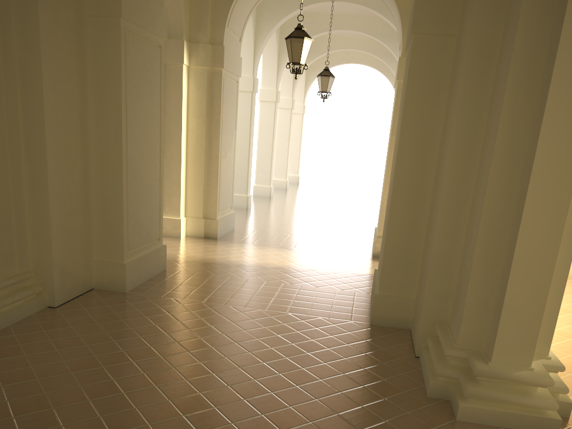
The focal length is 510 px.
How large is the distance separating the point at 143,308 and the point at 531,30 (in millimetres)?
5253

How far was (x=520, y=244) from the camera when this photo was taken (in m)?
4.39

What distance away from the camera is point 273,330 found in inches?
247

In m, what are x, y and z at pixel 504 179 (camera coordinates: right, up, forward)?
(1.95, 0.30, 4.69)

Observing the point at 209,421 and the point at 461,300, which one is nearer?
the point at 209,421

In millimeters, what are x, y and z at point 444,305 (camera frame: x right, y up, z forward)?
(1771, -1008, 5660)

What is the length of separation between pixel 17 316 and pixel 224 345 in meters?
2.47

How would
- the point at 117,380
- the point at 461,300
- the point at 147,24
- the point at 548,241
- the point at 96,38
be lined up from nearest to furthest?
1. the point at 548,241
2. the point at 117,380
3. the point at 461,300
4. the point at 96,38
5. the point at 147,24

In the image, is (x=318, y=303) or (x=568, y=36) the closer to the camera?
(x=568, y=36)

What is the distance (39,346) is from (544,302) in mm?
4987

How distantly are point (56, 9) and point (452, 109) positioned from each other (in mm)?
4597

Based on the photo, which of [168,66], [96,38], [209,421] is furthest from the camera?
[168,66]

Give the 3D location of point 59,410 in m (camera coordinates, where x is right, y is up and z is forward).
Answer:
(-1.88, -1.61, 4.08)

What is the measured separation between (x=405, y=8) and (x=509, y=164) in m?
6.85

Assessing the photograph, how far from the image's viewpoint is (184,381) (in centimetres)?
476

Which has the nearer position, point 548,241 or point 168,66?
point 548,241

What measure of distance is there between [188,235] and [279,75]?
1022cm

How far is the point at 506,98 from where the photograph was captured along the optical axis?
4612 mm

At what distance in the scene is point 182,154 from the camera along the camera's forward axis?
1134 centimetres

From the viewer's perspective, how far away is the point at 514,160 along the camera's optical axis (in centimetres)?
466

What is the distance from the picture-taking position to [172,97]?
11141 millimetres

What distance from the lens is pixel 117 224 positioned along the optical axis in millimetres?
7273

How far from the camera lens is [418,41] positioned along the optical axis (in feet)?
20.8
